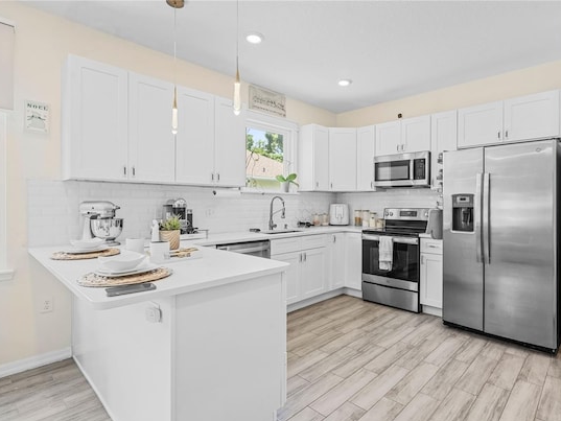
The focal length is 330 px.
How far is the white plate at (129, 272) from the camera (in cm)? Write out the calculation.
Edges: (95, 274), (157, 266)
Physical span ≈ 28.3 cm
Span in the image = √((157 − 95)² + (274 − 266)²) = 63 px
Distance from the camera = focal length × physical span ÷ span in the image = 330 × 28.3 ÷ 63 = 148.2 cm
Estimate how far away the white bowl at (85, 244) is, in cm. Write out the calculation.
Edges: (70, 245), (104, 242)
Physical span ≈ 22.1 cm
Span in the image = √((104 − 70)² + (245 − 242)²) = 34 px
Distance from the camera = focal length × physical span ÷ span in the image = 330 × 22.1 ÷ 34 = 214.5 cm
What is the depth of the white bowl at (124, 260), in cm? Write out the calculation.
Edges: (100, 268), (144, 254)
Physical span ≈ 20.4 cm
Span in the image = √((144 − 100)² + (268 − 254)²) = 46 px
Distance from the camera = focal length × physical span ÷ span in the image = 330 × 20.4 ÷ 46 = 146.3 cm
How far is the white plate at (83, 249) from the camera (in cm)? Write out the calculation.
Edges: (62, 251), (109, 247)
Physical span ≈ 30.9 cm
Span in the image = √((109 − 62)² + (251 − 247)²) = 47 px
Distance from the camera = focal length × physical span ÷ span in the image = 330 × 30.9 ÷ 47 = 217.0 cm
